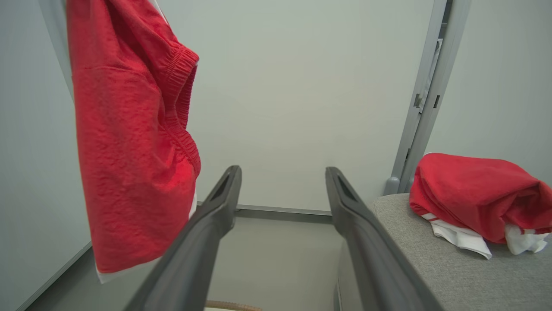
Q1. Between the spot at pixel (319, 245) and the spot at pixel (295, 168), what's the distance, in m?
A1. 0.282 m

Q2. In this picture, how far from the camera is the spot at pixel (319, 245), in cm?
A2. 72.4 cm

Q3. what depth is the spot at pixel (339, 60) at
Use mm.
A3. 562 mm

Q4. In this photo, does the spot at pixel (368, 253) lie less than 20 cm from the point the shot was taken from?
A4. yes

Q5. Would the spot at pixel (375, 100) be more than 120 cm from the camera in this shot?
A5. no

